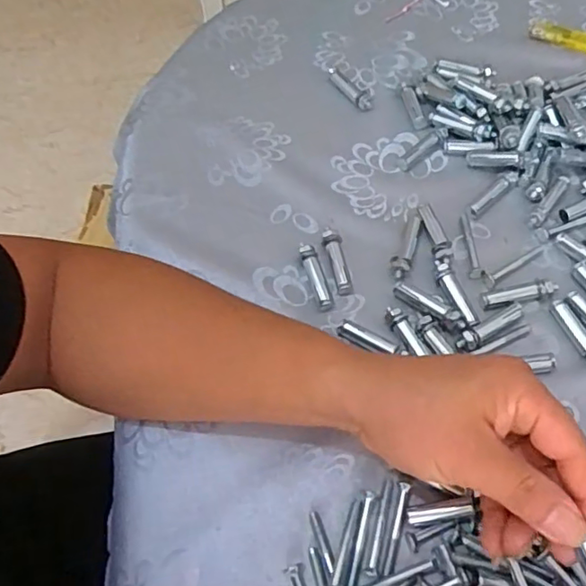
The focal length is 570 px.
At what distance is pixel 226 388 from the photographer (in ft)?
1.061

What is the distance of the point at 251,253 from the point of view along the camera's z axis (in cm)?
44.2

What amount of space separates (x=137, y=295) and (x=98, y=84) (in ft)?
4.634

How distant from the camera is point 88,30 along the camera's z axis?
1.638 m

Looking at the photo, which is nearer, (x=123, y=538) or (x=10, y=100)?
(x=123, y=538)

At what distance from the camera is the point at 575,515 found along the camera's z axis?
10.35 inches

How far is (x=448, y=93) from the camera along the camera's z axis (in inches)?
19.12

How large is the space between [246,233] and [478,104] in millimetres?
230

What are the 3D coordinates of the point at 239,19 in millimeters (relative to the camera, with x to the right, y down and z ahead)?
(-54, -274, 567)

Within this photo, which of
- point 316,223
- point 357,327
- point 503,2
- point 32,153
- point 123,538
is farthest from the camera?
point 32,153

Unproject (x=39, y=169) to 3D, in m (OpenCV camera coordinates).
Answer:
(-0.624, -0.307, 1.432)

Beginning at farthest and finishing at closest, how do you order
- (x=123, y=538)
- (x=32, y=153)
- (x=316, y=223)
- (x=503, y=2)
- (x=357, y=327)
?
(x=32, y=153)
(x=503, y=2)
(x=316, y=223)
(x=357, y=327)
(x=123, y=538)

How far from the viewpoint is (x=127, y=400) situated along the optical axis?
13.77 inches

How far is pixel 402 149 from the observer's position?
0.483 metres

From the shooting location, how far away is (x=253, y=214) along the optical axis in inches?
18.07

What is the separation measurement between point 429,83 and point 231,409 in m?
0.341

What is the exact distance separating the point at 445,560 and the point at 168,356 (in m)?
0.196

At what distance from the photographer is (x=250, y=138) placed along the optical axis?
0.494 metres

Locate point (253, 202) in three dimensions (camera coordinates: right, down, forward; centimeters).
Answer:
(-3.2, -7.4, 46.6)

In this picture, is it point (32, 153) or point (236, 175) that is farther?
point (32, 153)

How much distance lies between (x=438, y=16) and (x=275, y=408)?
0.437 m

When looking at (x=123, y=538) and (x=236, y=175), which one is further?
(x=236, y=175)

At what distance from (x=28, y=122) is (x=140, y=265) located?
136.3 centimetres
